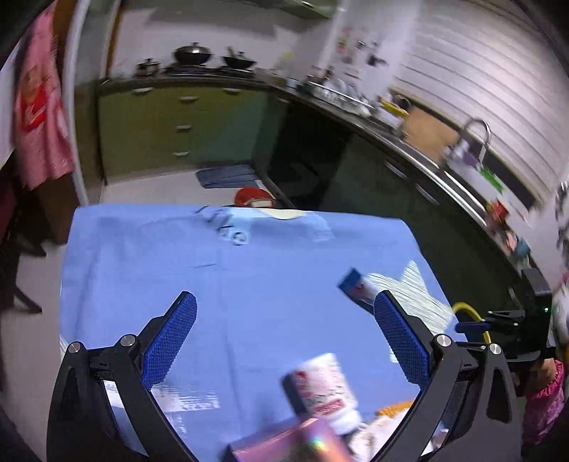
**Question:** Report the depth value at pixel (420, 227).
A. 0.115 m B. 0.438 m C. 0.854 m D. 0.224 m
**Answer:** C

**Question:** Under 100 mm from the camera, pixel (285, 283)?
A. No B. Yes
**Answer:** A

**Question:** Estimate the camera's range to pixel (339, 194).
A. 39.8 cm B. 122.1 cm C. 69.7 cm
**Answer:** B

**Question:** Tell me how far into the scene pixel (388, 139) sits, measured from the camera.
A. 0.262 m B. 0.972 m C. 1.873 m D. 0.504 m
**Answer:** B

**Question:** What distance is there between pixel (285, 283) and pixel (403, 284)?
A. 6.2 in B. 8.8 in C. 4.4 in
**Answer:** B

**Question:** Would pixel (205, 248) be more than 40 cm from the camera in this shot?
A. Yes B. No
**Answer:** B

